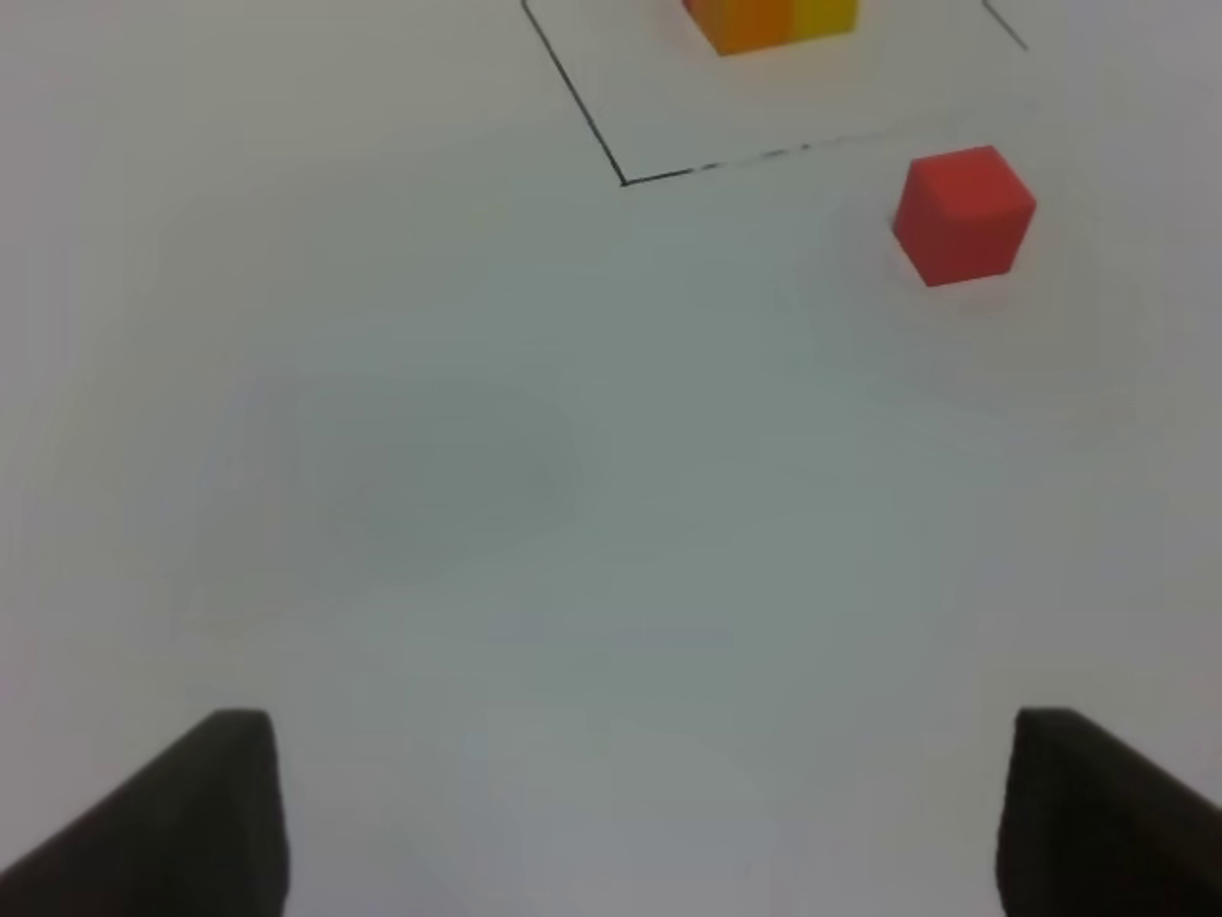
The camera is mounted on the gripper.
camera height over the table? About 13.7 inches
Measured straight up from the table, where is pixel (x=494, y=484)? About 0.0 inches
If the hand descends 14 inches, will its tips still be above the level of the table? No
